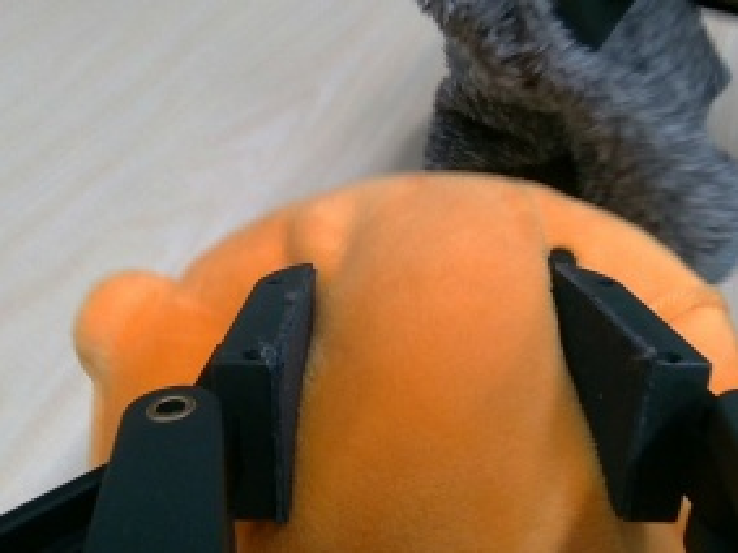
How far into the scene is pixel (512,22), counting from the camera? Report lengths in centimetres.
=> About 14 centimetres.
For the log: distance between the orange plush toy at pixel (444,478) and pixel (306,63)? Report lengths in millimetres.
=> Roughly 275 millimetres in a straight line.
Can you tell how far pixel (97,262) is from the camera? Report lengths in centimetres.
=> 22 centimetres from the camera.
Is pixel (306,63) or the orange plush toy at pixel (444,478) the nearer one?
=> The orange plush toy at pixel (444,478) is closest.
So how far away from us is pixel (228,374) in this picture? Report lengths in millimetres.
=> About 73 millimetres.
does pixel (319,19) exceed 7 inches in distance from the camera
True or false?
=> True.
